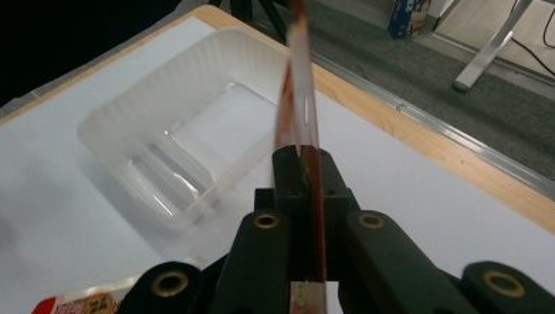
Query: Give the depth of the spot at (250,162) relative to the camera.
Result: 14.5 in
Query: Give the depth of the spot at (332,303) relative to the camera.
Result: 12.1 in
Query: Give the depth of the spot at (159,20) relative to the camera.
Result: 57.0 in
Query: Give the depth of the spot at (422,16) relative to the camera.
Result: 57.9 in
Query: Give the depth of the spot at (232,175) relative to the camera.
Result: 13.5 in
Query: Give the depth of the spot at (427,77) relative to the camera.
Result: 55.2 in
